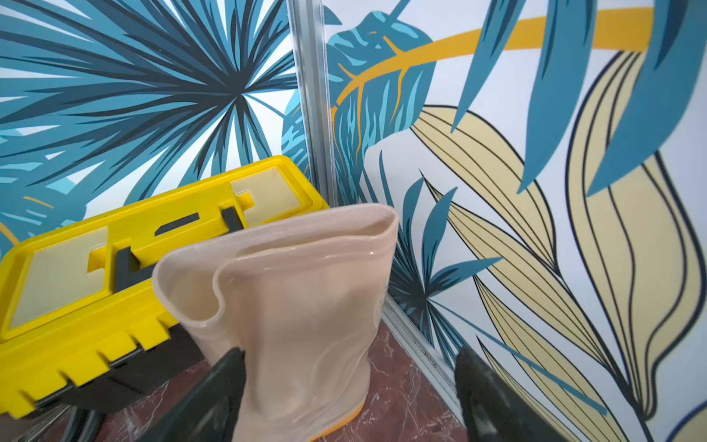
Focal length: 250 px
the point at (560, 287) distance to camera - 0.195 metres
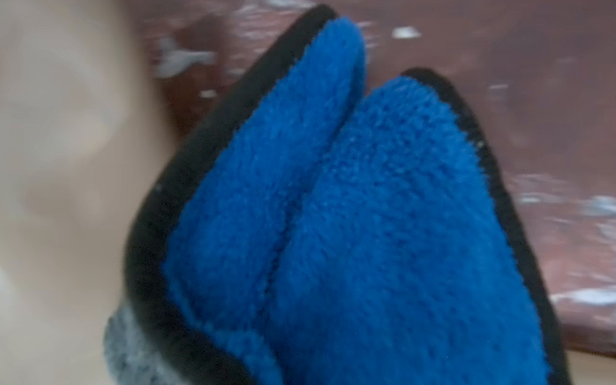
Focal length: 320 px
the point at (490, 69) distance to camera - 0.110 metres
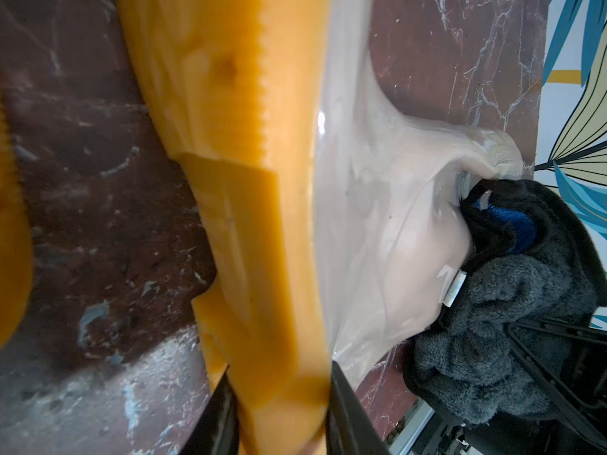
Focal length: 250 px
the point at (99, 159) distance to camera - 0.083 metres
